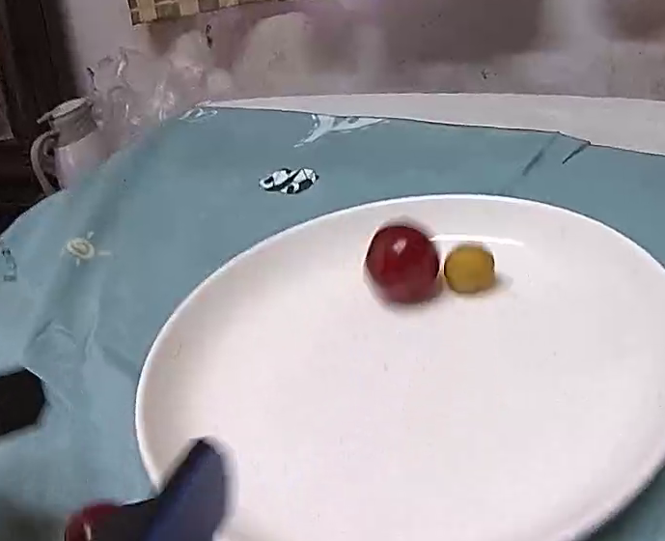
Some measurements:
Which one is more distant from the lens: the white plate seen at (294, 441) or the dark red fruit seen at (402, 260)?
a: the white plate
b: the dark red fruit
b
Estimate the camera's range to the small yellow fruit seen at (470, 268).
a: 6.1 in
b: 3.0 in
c: 12.3 in
c
So how far is the dark red fruit seen at (402, 260) from the small yellow fruit seen at (470, 268)?
a: 1.5 in
b: 0.8 in
a
i need the depth for the spot at (581, 0)
a: 34.5 in
b: 68.0 in
c: 48.4 in
d: 95.5 in
a
What's the camera depth reading for the spot at (323, 441)?
a: 2.9 in
b: 1.5 in
c: 5.4 in
d: 10.1 in
d
What's the length of the vector from the white plate seen at (294, 441) to the spot at (581, 0)?
a: 19.8 in
b: 36.4 in
c: 5.9 in
d: 10.8 in
b
